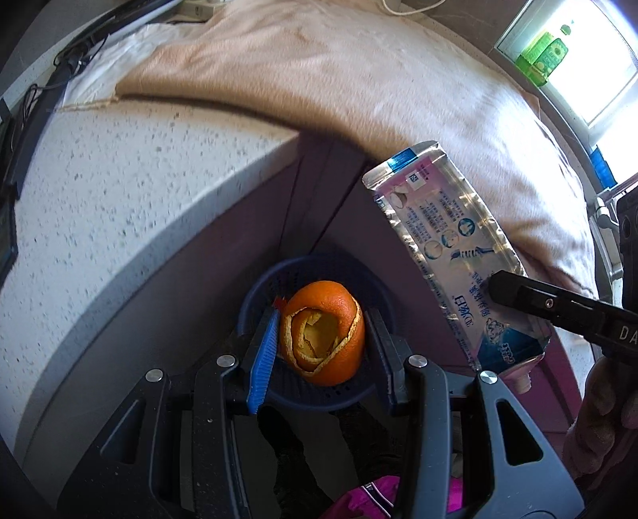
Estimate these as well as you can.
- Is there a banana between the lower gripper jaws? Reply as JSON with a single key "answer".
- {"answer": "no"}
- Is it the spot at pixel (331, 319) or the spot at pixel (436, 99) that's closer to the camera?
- the spot at pixel (331, 319)
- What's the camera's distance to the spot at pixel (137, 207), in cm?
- 10.5 cm
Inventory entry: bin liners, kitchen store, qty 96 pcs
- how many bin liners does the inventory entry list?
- 96 pcs
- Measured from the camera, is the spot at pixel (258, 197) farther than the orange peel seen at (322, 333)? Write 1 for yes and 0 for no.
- 1
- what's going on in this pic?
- A black gripper holds a piece of orange peel above a dark blue bin in a kitchen, while another gripper holds an empty-looking printed package near a counter covered with a beige cloth.
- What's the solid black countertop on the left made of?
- The countertop on the left isn't solid black; it's off-white with dark speckles, and I can't tell the material for sure.
